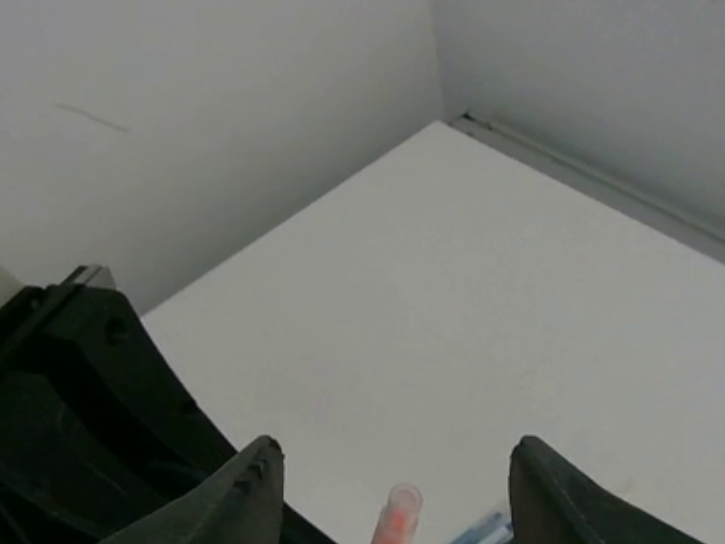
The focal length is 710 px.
Give me the fingertip distance to the orange-capped highlighter. Answer in centimetres. Digits only.
3.2
